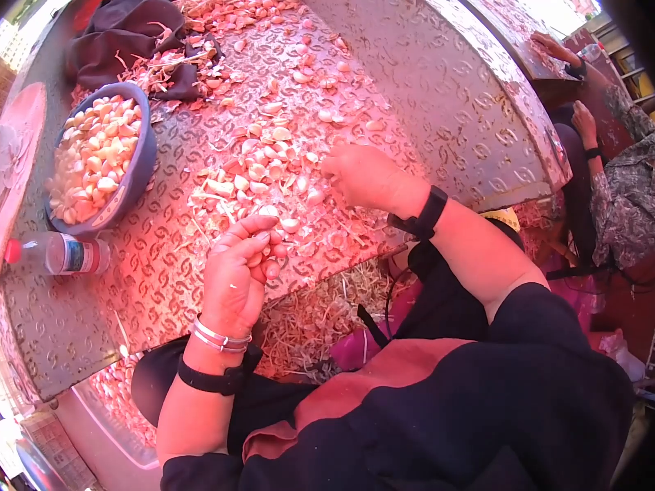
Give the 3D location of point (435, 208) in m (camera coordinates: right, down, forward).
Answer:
(0.122, -0.041, 0.264)

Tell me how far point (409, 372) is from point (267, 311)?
0.500 metres

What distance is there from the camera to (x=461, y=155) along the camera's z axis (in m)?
0.304

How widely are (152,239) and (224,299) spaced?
24.5cm

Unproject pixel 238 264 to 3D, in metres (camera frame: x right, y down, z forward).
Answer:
(-0.084, 0.017, 0.226)

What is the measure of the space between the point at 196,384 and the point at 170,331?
18.9 cm

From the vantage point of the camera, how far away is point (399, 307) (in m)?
0.707

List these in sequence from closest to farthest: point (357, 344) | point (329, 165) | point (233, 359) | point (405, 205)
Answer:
point (233, 359) → point (405, 205) → point (329, 165) → point (357, 344)

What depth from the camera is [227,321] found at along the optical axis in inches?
8.63

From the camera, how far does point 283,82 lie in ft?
1.273

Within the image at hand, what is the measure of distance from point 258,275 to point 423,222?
0.199 meters

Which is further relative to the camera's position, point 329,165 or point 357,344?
point 357,344

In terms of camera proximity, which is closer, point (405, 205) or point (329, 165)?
point (405, 205)

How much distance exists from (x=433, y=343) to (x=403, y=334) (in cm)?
18.0

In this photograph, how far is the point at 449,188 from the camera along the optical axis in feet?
1.186

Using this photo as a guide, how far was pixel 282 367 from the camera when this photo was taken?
70.1 cm

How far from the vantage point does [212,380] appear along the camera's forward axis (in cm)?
20.9

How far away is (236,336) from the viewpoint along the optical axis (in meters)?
0.229

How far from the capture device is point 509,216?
1.519 ft

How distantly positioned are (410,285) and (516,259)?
0.521 meters

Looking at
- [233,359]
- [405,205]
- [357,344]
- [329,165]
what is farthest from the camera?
[357,344]

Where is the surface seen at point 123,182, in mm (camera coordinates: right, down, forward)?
(-274, -90, 253)
